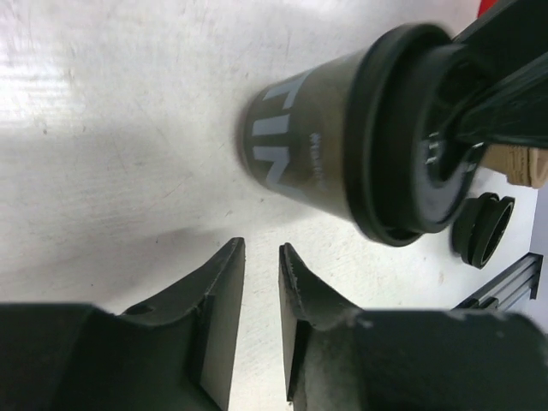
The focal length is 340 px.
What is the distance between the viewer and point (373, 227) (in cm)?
12.6

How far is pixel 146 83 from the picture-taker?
160 mm

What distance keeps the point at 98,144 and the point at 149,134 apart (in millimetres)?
24

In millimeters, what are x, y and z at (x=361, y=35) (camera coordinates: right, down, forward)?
(65, -127, 244)

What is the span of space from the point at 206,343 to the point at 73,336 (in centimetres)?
4.8

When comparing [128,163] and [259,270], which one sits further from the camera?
[259,270]

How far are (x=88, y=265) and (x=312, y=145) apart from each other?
117 millimetres

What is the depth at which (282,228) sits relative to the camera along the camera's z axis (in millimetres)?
228

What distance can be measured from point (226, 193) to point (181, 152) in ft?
0.117

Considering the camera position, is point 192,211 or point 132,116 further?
point 192,211

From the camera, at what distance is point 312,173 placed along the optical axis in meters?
0.138

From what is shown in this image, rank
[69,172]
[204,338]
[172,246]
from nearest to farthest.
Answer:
[204,338] < [69,172] < [172,246]

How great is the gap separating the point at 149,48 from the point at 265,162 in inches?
3.01

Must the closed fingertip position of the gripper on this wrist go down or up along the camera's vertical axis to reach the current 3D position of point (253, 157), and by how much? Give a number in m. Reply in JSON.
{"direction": "up", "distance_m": 0.045}

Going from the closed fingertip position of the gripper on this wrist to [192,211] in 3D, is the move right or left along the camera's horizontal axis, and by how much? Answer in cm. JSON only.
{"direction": "left", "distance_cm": 3.9}

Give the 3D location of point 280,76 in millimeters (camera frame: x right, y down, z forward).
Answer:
(5, -82, 206)

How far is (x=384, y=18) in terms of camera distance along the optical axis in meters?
0.256

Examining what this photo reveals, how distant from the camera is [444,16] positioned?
0.307 meters

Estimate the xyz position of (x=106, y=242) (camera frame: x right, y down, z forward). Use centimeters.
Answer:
(-7.9, 1.6, 16.0)

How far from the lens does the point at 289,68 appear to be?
0.687ft

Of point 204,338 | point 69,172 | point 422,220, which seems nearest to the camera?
point 204,338

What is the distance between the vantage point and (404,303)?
35.0 cm

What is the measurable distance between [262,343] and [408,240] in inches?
5.50

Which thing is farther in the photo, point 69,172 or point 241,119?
point 241,119

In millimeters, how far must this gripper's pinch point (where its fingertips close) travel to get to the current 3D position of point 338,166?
51

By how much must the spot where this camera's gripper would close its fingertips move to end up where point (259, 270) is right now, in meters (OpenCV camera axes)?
(-0.004, 0.023, 0.072)

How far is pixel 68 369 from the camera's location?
0.032m
